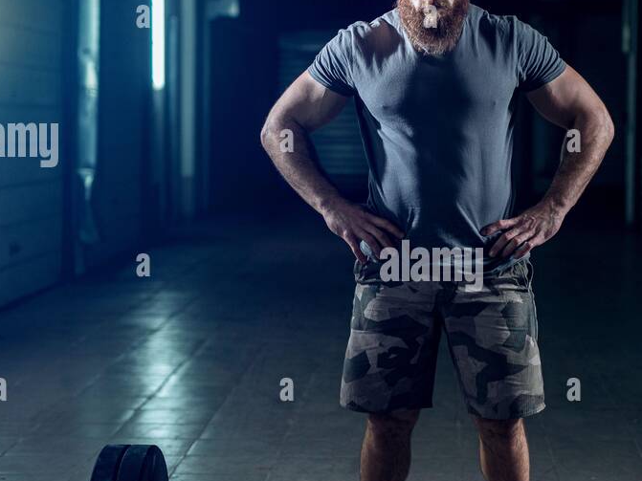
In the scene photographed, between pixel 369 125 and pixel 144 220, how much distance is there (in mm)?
12003

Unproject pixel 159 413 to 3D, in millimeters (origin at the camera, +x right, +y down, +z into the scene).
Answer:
(-729, 784, 6541)

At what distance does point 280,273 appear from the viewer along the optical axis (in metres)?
12.3

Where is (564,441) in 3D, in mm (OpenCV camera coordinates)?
(1008, 831, 5868)

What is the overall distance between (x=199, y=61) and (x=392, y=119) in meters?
15.8

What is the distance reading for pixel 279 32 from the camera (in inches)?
982

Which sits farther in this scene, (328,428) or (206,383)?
(206,383)

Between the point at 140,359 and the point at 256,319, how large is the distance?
1.58 metres

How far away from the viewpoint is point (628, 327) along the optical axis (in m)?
9.06

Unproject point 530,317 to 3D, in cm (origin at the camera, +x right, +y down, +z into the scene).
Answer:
(53, 20, 361)

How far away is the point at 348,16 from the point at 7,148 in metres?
14.8

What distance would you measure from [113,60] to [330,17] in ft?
38.0

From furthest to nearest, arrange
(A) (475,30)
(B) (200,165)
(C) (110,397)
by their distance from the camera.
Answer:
(B) (200,165) > (C) (110,397) > (A) (475,30)

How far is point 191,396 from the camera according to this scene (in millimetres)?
6954

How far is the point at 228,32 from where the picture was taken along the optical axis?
70.0 ft

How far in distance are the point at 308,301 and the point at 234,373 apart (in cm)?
289

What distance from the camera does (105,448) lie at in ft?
11.5

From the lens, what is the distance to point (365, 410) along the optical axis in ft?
11.8

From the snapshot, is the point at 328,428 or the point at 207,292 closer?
the point at 328,428

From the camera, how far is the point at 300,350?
826 cm

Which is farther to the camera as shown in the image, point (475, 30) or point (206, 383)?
point (206, 383)

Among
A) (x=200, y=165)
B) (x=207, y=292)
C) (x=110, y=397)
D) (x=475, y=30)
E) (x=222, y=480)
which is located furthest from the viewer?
(x=200, y=165)

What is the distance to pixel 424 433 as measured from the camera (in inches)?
238
